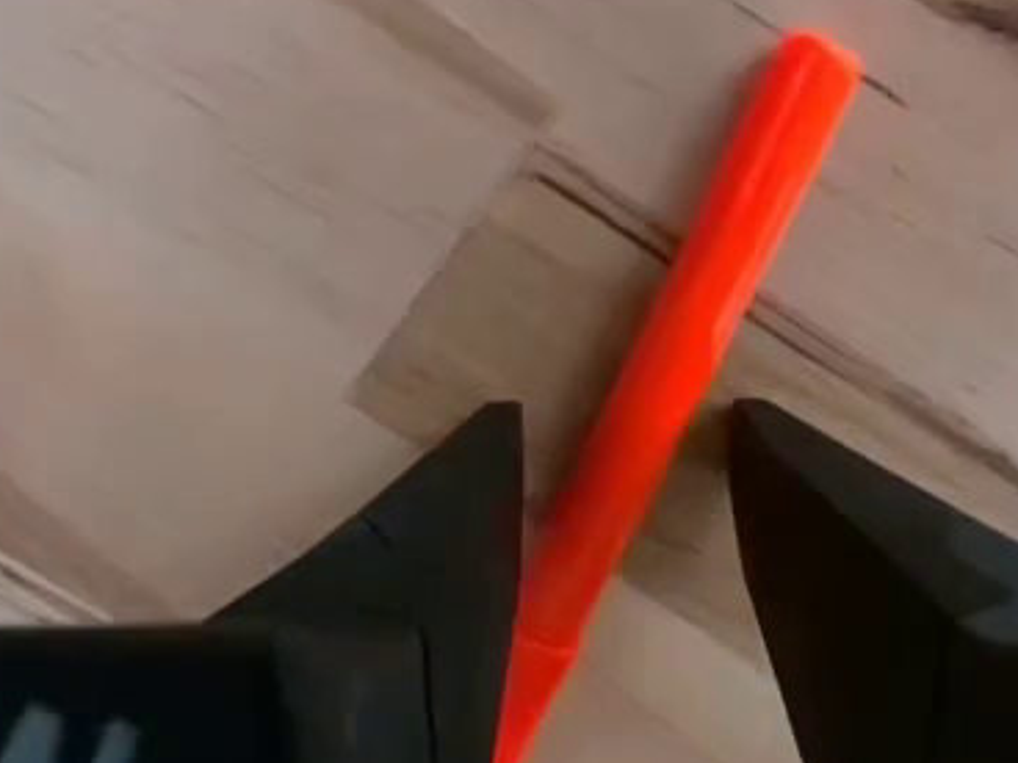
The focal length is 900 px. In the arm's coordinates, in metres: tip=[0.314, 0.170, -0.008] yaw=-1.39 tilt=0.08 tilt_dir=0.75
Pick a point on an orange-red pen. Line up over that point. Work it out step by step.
Orange-red pen: pixel (715, 269)
Going straight down, the gripper lands at: (639, 432)
Offset right in the image ≈ 0.007 m
Offset up in the image ≈ 0.022 m
Image right, in the arm's axes = (cos(yaw), sin(yaw)) = (cos(-1.39), sin(-1.39)) = (0.180, -0.984)
Image up, in the arm's axes = (-sin(yaw), cos(yaw)) = (0.984, 0.180)
Move = offset right · image right + offset up · image up = 0.007 · (0.180, -0.984) + 0.022 · (0.984, 0.180) = (0.023, -0.003) m
New position = tip + move = (0.314, 0.170) + (0.023, -0.003) = (0.337, 0.167) m
Length of the move = √(0.023² + (-0.003)²) = 0.023 m
Lined up before moving (within 0.02 m)? 0.023 ≥ 0.02, so no
